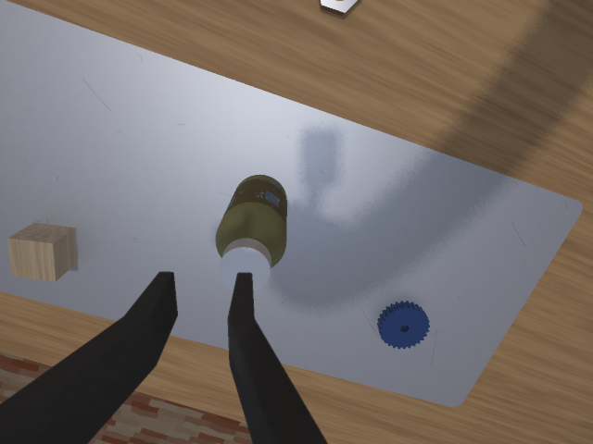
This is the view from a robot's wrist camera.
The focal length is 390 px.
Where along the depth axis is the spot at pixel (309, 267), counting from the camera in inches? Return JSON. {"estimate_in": 14.9}
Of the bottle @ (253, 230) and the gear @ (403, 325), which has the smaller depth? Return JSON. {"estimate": "bottle"}
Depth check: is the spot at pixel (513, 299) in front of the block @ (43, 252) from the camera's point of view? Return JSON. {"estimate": false}
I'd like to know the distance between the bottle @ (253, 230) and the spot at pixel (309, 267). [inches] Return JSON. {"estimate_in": 5.8}
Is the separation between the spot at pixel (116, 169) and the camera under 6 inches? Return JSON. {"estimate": false}
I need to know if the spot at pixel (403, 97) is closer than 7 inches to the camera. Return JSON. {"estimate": false}
